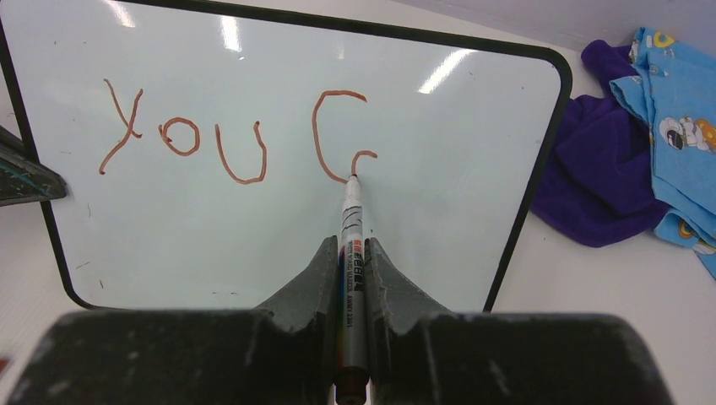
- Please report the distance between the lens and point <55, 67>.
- 190 millimetres
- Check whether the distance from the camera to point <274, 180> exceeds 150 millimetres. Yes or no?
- Yes
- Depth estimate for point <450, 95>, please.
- 196 millimetres
